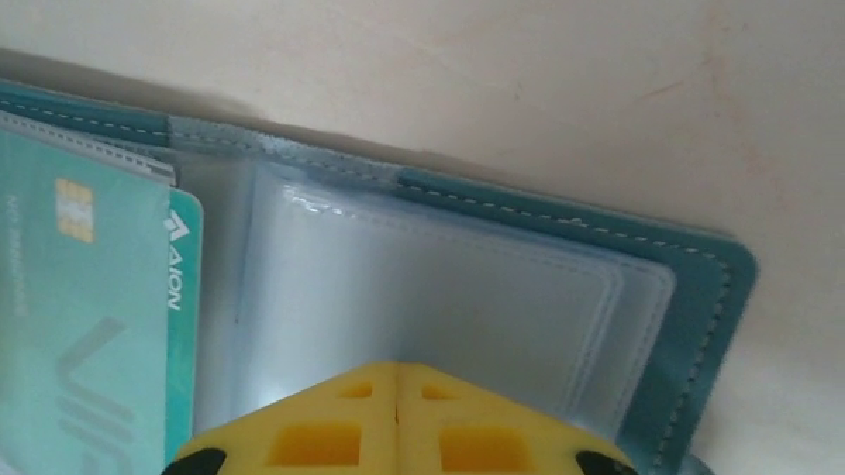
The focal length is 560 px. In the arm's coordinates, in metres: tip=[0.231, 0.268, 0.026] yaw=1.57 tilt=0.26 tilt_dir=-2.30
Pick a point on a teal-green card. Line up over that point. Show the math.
Teal-green card: pixel (82, 234)
Where the gripper would land: (408, 362)
Error right in the picture ≈ -0.058 m
Error up in the picture ≈ 0.024 m
Picture right, in the arm's axes = (cos(yaw), sin(yaw)) = (cos(1.57), sin(1.57)) = (0.001, 1.000)
Picture up, in the arm's axes = (-sin(yaw), cos(yaw)) = (-1.000, 0.001)
Move = error right × picture right + error up × picture up = -0.058 × (0.001, 1.000) + 0.024 × (-1.000, 0.001) = (-0.024, -0.058) m
Goal = tip + move = (0.231, 0.268) + (-0.024, -0.058) = (0.207, 0.210) m
Distance to move = √((-0.024)² + (-0.058)²) = 0.063 m
Lined up to begin with (within 0.02 m)? 0.063 ≥ 0.02, so no
